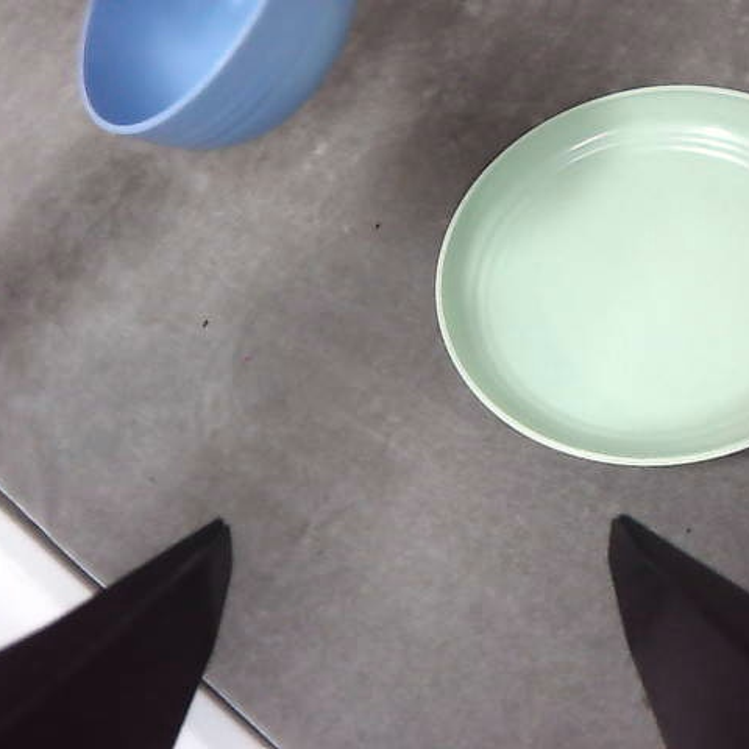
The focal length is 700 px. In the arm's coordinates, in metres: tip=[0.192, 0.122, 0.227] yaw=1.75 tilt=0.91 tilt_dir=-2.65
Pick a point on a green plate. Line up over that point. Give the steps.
Green plate: at (663, 273)
Spot straight below the gripper: (596, 660)
Error right in the image ≈ 0.053 m
Error up in the image ≈ 0.173 m
Image right, in the arm's axes = (cos(yaw), sin(yaw)) = (cos(1.75), sin(1.75)) = (-0.178, 0.984)
Image up, in the arm's axes = (-sin(yaw), cos(yaw)) = (-0.984, -0.178)
Move = error right × image right + error up × image up = 0.053 × (-0.178, 0.984) + 0.173 × (-0.984, -0.178) = (-0.180, 0.021) m
Target = tip + move = (0.192, 0.122) + (-0.180, 0.021) = (0.012, 0.143) m
Distance to move = √((-0.180)² + 0.021²) = 0.181 m
Lined up before the move (within 0.02 m)? 0.181 ≥ 0.02, so no
